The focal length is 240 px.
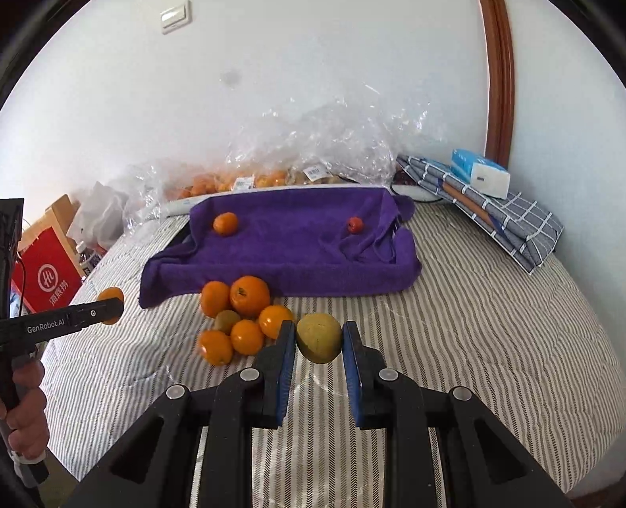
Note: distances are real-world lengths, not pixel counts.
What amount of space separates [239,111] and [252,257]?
393 mm

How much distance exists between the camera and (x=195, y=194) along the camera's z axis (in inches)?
19.75

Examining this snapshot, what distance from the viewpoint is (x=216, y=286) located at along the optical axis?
24.1 cm

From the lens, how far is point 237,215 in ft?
1.381

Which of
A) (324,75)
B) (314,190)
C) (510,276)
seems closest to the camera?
(510,276)

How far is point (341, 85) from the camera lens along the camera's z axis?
0.455m

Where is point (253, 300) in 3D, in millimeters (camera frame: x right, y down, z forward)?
(-59, 46, 233)

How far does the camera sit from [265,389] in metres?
0.068

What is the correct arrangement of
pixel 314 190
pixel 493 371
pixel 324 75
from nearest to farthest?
pixel 493 371, pixel 314 190, pixel 324 75

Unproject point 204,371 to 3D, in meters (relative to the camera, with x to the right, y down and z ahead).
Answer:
(-0.104, 0.110, 0.197)

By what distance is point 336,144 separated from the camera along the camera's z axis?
0.465m

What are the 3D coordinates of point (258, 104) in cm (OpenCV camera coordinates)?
(-12.7, -35.0, 48.3)

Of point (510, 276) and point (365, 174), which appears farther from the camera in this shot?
point (365, 174)

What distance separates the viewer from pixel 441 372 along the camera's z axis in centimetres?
17.4

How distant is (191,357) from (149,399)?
6.9 cm

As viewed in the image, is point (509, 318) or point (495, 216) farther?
point (495, 216)

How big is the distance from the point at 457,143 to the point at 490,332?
52.3 cm

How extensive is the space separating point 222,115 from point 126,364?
21.51 inches

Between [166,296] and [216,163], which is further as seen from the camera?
[216,163]

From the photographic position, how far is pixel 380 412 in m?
0.060

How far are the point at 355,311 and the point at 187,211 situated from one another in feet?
1.370

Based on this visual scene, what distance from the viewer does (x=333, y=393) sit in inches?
6.91

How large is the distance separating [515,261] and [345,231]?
265mm
